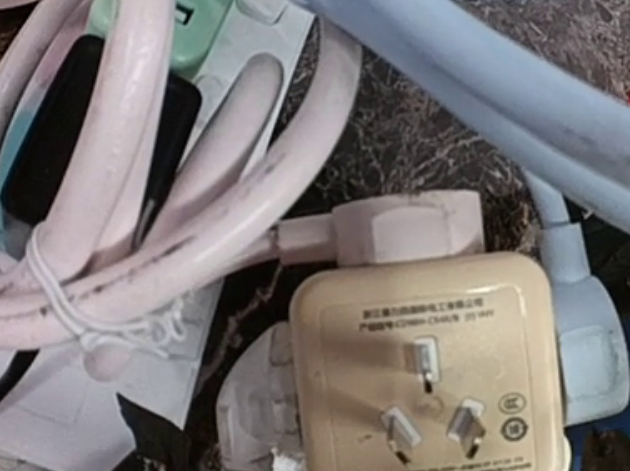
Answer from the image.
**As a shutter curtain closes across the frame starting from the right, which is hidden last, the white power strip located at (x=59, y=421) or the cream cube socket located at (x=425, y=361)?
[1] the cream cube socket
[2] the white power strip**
[2] the white power strip

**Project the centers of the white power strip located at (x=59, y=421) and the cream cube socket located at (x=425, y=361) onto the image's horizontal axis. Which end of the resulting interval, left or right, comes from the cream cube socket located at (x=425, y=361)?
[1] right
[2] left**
[1] right

